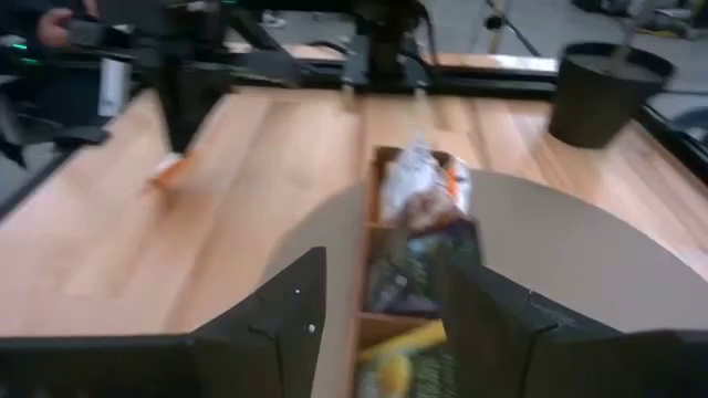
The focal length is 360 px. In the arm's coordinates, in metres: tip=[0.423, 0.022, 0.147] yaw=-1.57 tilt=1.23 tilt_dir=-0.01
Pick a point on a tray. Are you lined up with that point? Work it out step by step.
Tray: pixel (415, 254)
Where the gripper would land if it went straight down: below the picture
Gap right in the picture ≈ 0.035 m
Gap up in the picture ≈ 0.091 m
Picture right, in the arm's axes = (cos(yaw), sin(yaw)) = (cos(-1.57), sin(-1.57)) = (0.001, -1.000)
Picture up, in the arm's axes = (-sin(yaw), cos(yaw)) = (1.000, 0.001)
Move = gap right × picture right + gap up × picture up = 0.035 × (0.001, -1.000) + 0.091 × (1.000, 0.001) = (0.091, -0.035) m
New position = tip + move = (0.423, 0.022) + (0.091, -0.035) = (0.514, -0.013) m
Length of the move = √(0.091² + (-0.035)²) = 0.097 m
Lined up (within 0.02 m)? 0.097 ≥ 0.02, so no
